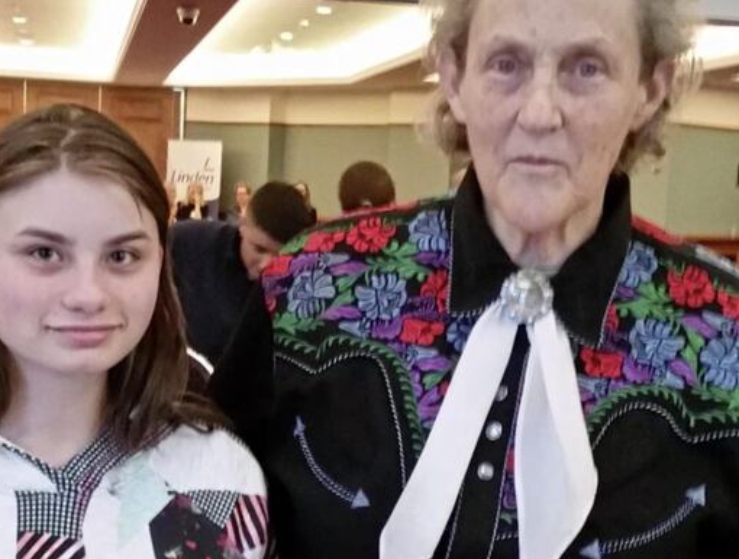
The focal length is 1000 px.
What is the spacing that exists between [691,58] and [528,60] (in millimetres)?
247

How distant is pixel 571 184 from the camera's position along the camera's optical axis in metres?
1.15

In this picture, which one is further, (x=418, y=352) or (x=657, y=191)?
(x=657, y=191)

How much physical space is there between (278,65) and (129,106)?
262cm

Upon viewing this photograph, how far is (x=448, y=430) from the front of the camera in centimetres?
118

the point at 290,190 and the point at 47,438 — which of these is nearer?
the point at 47,438

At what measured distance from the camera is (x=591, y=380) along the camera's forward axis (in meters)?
1.21

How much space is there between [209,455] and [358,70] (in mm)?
11985

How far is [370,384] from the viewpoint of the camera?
1253mm

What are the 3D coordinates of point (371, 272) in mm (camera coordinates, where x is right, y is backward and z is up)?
(2, -1309, 8)

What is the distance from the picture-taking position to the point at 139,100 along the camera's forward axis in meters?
15.2

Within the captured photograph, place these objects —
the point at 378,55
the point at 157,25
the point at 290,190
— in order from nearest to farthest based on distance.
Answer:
1. the point at 290,190
2. the point at 157,25
3. the point at 378,55

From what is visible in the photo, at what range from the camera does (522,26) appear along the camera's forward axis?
1.12m

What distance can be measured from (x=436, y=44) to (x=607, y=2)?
23cm

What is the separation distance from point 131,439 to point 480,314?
456mm

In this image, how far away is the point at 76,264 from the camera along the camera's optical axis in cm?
110

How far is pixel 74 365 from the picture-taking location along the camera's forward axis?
3.60 feet

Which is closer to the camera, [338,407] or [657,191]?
[338,407]

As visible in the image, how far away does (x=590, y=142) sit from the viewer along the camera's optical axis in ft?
3.76

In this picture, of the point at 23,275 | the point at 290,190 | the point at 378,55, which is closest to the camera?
the point at 23,275

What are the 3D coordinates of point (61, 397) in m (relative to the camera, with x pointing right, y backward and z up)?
(-0.37, -1.18, -0.14)

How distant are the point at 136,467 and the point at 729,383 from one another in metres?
0.71

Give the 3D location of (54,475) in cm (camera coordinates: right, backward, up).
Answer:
(-36, -113, -23)
